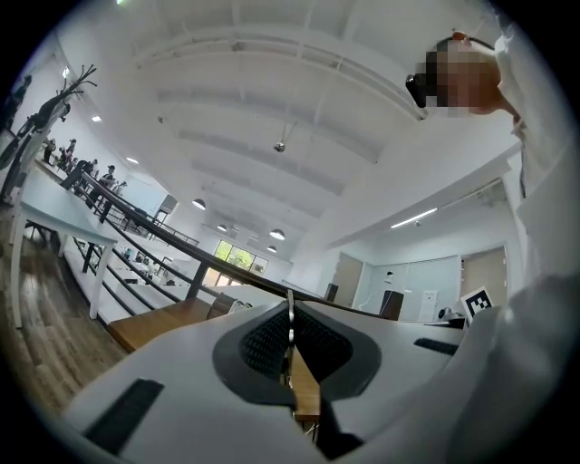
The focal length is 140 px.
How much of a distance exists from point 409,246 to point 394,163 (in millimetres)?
2275

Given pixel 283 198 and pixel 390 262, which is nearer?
pixel 390 262

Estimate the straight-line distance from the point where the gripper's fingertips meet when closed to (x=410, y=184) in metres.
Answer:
1.983

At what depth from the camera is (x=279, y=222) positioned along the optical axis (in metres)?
6.725

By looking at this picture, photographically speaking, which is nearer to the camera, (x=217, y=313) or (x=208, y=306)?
(x=217, y=313)

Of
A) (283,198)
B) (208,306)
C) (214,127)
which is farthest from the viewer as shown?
(283,198)

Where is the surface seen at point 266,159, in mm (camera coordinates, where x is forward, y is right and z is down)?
(3610, -636, -2112)

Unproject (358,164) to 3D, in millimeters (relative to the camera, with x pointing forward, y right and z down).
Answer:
(2764, 1591, -1598)

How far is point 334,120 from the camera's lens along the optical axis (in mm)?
2054

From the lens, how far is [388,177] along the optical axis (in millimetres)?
1789

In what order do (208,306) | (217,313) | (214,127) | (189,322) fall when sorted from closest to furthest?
(189,322) → (217,313) → (208,306) → (214,127)

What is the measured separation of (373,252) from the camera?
13.174 feet

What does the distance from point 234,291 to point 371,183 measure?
3252 millimetres

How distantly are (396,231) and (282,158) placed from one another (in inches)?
150.56

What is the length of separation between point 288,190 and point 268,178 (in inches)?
30.49

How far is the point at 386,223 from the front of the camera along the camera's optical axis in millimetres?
1681

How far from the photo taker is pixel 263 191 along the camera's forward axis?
492.2 cm

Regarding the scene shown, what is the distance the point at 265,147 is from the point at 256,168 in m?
0.893

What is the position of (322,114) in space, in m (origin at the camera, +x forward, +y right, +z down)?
(2.030, 0.610, -2.210)

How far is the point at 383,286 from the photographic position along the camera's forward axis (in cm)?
325.3

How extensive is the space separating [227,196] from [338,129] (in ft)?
17.524

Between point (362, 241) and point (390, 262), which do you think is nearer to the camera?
point (390, 262)

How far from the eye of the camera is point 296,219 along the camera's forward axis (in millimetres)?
5907

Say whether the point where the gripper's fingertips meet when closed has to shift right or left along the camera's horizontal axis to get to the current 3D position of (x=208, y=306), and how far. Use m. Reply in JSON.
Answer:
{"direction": "left", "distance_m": 0.507}

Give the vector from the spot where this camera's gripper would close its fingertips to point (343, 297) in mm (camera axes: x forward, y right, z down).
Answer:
(3502, 1549, 1801)

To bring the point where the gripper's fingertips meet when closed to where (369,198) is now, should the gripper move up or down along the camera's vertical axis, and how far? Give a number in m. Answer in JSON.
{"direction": "up", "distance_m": 0.689}

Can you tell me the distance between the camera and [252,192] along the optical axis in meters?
5.148
